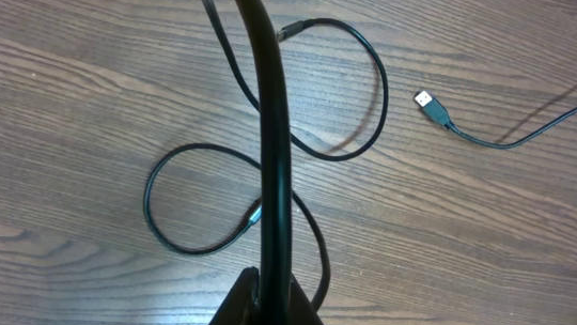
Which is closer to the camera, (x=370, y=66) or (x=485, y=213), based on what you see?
(x=370, y=66)

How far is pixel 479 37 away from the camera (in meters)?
0.38

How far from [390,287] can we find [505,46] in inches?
11.35

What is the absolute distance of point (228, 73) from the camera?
1.077ft

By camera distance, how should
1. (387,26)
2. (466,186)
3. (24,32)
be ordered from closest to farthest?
(24,32)
(387,26)
(466,186)

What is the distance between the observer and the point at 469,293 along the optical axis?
401mm

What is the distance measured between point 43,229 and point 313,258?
260 millimetres

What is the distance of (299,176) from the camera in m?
0.35

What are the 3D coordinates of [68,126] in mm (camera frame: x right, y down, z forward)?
(-200, -32, 304)

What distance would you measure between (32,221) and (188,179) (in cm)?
14.6

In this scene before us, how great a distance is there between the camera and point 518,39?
1.267 feet

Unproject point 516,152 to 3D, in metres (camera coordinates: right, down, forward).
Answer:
(0.254, -0.011, 0.397)

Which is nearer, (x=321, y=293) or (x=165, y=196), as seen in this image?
(x=165, y=196)

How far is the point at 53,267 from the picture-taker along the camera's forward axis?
0.31 m

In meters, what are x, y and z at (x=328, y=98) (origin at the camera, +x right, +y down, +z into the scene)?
(0.039, -0.063, 0.350)

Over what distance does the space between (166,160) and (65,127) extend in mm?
94

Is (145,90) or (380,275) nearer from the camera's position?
(145,90)

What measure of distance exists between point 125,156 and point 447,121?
32.5 cm

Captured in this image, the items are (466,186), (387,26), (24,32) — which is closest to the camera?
(24,32)

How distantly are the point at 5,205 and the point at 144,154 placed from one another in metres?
0.13

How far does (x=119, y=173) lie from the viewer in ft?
1.04

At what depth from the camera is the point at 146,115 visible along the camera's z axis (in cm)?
31.7

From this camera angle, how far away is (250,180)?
0.34 meters
